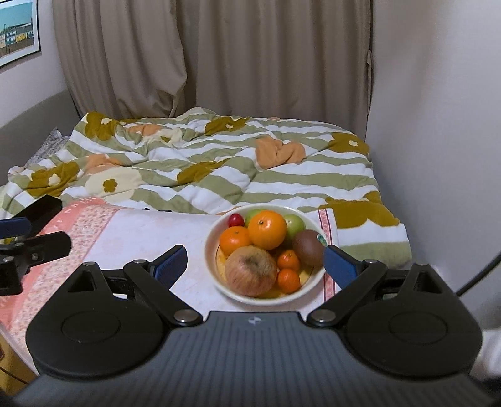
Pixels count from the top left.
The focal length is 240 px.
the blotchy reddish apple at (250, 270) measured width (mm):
72
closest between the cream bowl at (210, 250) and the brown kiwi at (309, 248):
brown kiwi
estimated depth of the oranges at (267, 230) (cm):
33.2
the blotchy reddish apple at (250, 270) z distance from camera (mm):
288
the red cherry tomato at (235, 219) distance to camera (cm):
40.7
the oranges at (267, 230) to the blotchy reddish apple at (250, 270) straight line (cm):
6.8
